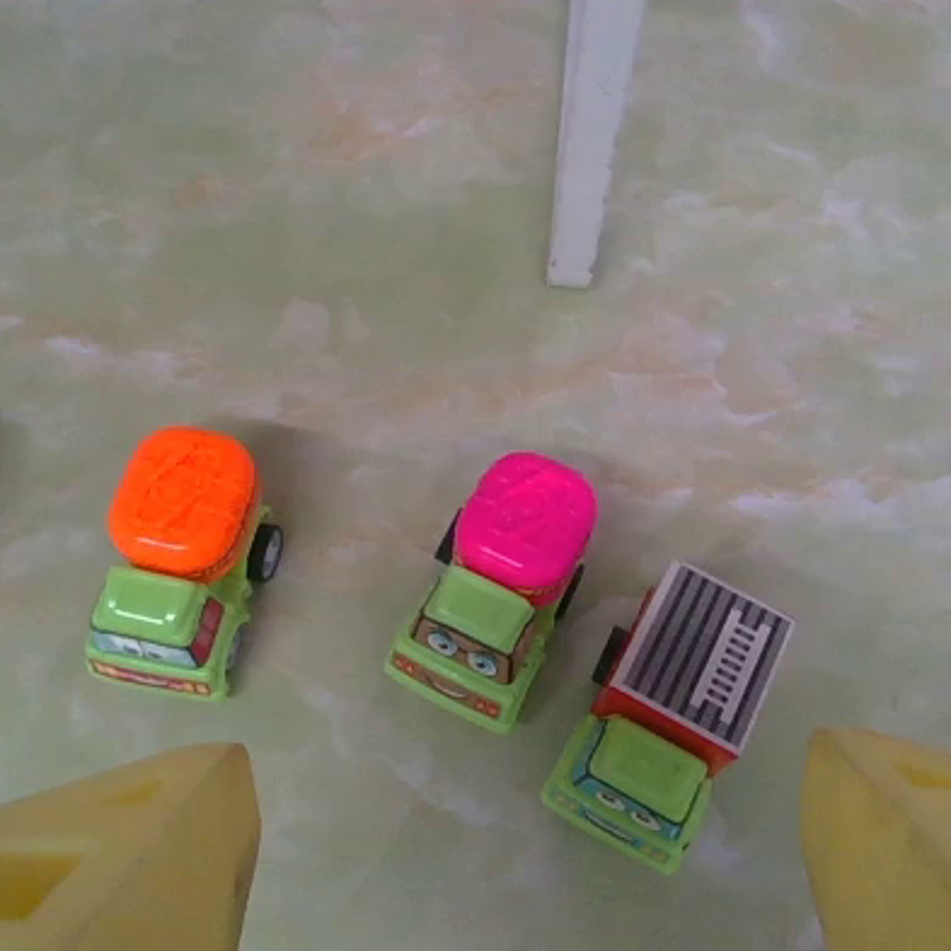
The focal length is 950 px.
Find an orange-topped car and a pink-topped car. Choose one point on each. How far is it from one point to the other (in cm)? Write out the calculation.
Orange-topped car: pixel (197, 533), depth ≈ 18.2 cm
Pink-topped car: pixel (470, 652), depth ≈ 18.3 cm
Difference across the image ≈ 5.8 cm
Depth difference = 18.3 - 18.2 = 0.1 cm
Straight-line distance = sqrt(difference across the image^2 + depth difference^2) = sqrt(5.8^2 + 0.1^2) = 5.8 cm
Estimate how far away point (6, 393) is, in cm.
23.3
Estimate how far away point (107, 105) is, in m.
0.28
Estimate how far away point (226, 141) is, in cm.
27.7
